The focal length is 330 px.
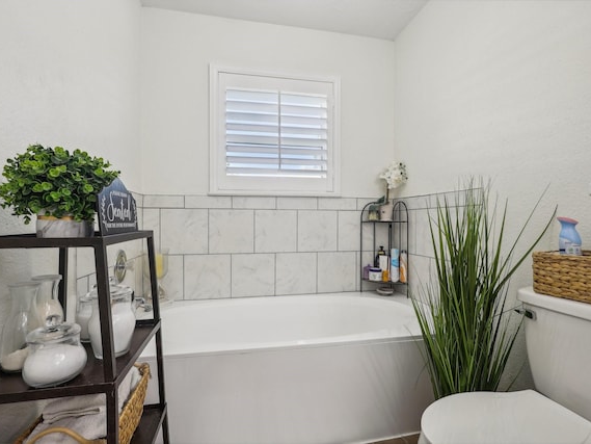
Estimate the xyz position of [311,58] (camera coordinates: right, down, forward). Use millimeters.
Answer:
(117, -1203, 2418)

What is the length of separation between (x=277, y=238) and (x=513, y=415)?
5.46 ft

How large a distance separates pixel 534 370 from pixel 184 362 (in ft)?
4.22

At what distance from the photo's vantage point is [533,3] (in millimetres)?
1391

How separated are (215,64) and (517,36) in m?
1.75

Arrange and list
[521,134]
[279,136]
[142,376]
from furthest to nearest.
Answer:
[279,136] > [521,134] > [142,376]

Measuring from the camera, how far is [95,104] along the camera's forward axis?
1453 millimetres

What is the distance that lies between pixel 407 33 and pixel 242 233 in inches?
73.8

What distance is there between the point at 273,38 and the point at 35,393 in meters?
2.40

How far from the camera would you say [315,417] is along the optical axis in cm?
142

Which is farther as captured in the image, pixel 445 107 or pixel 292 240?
pixel 292 240

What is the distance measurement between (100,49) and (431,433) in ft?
6.35

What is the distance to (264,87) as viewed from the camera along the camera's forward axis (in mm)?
2327

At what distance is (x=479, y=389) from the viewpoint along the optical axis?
1.25 m

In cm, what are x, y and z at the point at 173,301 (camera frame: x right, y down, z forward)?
(-81, 52, 219)

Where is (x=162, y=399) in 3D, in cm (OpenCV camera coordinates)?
(-45, 60, 111)

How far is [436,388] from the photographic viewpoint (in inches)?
53.7

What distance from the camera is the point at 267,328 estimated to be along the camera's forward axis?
221cm

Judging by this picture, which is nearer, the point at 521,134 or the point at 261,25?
the point at 521,134

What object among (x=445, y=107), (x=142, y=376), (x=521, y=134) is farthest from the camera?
(x=445, y=107)

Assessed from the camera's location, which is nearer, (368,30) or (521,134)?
(521,134)

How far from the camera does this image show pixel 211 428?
136cm

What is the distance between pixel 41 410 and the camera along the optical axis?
3.13ft
